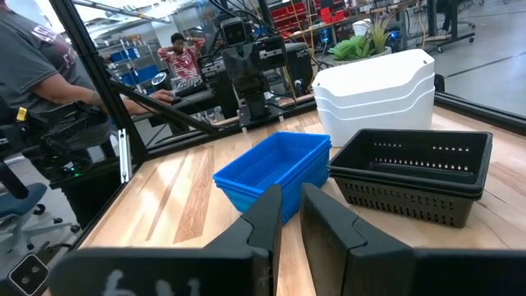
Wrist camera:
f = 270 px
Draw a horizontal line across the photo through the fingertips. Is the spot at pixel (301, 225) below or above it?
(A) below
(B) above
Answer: (A)
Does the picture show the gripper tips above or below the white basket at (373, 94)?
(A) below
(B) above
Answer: (A)
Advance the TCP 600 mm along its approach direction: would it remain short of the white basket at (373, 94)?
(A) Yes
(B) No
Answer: (B)
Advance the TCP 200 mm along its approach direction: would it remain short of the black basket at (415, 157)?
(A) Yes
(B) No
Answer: (A)
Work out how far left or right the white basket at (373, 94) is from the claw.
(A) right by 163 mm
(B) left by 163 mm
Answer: (A)
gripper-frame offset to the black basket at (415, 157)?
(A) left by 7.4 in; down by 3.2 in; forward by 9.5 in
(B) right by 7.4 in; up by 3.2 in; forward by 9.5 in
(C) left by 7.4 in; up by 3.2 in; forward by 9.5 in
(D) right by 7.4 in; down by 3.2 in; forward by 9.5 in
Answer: (D)
